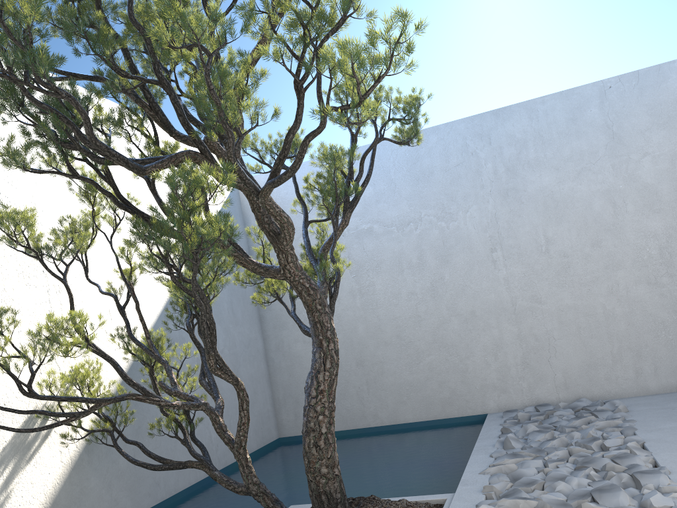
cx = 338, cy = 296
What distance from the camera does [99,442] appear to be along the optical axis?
371 centimetres

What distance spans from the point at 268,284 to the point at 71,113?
5.86 feet

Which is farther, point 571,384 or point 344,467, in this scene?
point 571,384

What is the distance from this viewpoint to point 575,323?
17.0 ft

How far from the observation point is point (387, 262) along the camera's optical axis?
5.72m

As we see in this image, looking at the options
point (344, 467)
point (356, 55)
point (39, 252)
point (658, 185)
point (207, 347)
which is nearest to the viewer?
point (356, 55)

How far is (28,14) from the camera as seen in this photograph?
72.3 inches

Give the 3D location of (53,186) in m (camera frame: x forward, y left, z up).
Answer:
(3.74, 1.82, 0.71)

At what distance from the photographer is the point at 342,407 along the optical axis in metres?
5.86

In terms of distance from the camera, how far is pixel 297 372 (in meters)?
6.02

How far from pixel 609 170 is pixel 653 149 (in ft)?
1.23

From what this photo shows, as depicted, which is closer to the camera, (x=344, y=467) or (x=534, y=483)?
(x=534, y=483)

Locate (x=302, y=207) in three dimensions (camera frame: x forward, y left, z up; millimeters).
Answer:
(3371, 208, 513)

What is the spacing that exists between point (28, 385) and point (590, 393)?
441cm

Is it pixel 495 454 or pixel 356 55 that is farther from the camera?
pixel 495 454

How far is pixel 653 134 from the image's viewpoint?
4978 mm

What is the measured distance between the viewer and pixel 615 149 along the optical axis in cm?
507

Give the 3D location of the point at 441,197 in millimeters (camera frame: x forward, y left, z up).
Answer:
(5552, -976, 940)

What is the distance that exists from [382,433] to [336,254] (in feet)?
9.42

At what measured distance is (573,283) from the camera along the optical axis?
17.0 feet

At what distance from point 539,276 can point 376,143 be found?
2.62 metres

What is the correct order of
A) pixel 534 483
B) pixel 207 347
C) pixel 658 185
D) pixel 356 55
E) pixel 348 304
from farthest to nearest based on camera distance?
pixel 348 304 → pixel 658 185 → pixel 534 483 → pixel 207 347 → pixel 356 55

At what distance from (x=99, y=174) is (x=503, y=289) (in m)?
3.83
